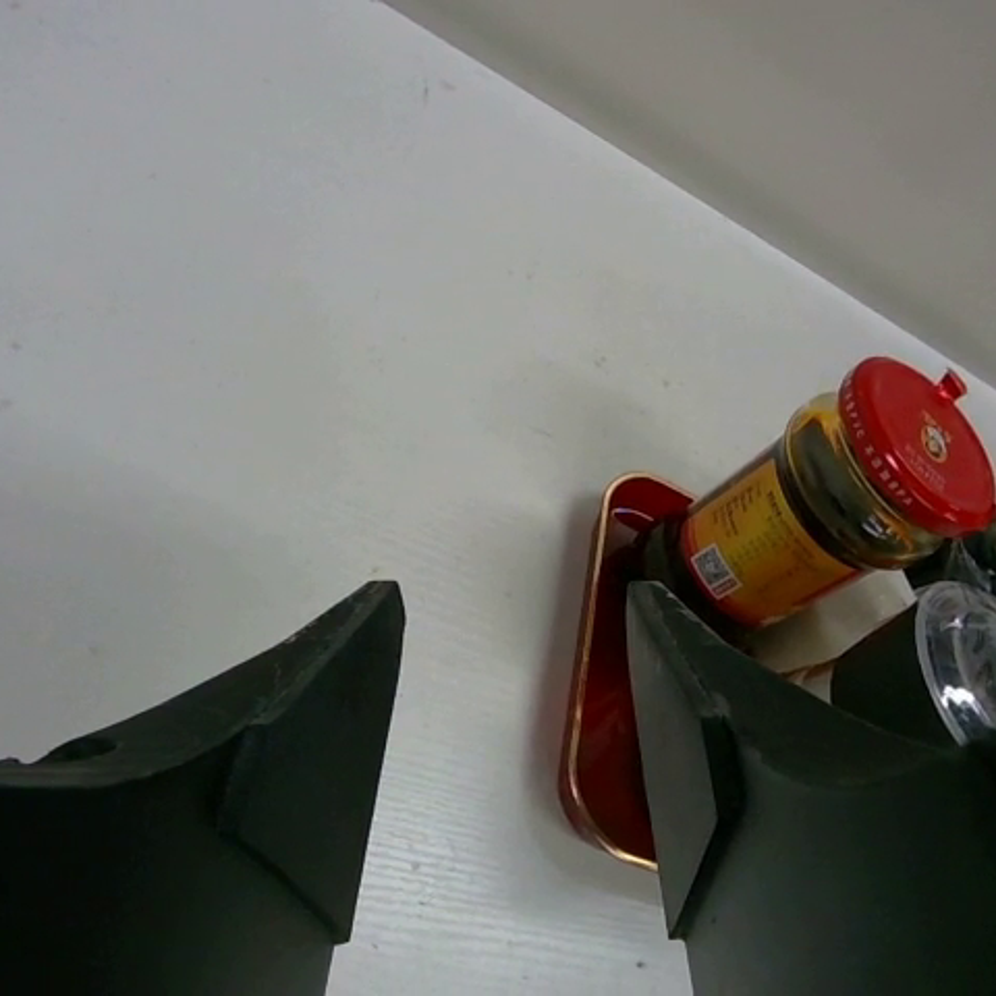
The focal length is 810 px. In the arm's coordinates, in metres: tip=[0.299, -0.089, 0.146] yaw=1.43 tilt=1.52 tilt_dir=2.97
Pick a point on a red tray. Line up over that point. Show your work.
Red tray: at (600, 783)
Where the gripper would land: (292, 790)
Error right in the picture ≈ 0.109 m
Error up in the picture ≈ 0.017 m
Picture right, in the arm's axes = (cos(yaw), sin(yaw)) = (cos(1.43), sin(1.43)) = (0.140, 0.990)
Picture up, in the arm's axes = (-sin(yaw), cos(yaw)) = (-0.990, 0.140)
Move = error right × picture right + error up × picture up = 0.109 × (0.140, 0.990) + 0.017 × (-0.990, 0.140) = (-0.002, 0.110) m
New position = tip + move = (0.299, -0.089) + (-0.002, 0.110) = (0.297, 0.021) m
Length of the move = √((-0.002)² + 0.110²) = 0.110 m
Lined up to begin with (within 0.02 m)? 0.110 ≥ 0.02, so no
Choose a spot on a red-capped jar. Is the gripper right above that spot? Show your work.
Red-capped jar: at (876, 472)
Where the gripper would land: (292, 790)
Error right in the picture ≈ 0.125 m
Error up in the picture ≈ 0.079 m
Picture right, in the arm's axes = (cos(yaw), sin(yaw)) = (cos(1.43), sin(1.43)) = (0.140, 0.990)
Picture up, in the arm's axes = (-sin(yaw), cos(yaw)) = (-0.990, 0.140)
Move = error right × picture right + error up × picture up = 0.125 × (0.140, 0.990) + 0.079 × (-0.990, 0.140) = (-0.061, 0.135) m
New position = tip + move = (0.299, -0.089) + (-0.061, 0.135) = (0.238, 0.046) m
Length of the move = √((-0.061)² + 0.135²) = 0.148 m
Lined up (within 0.02 m)? 0.148 ≥ 0.02, so no
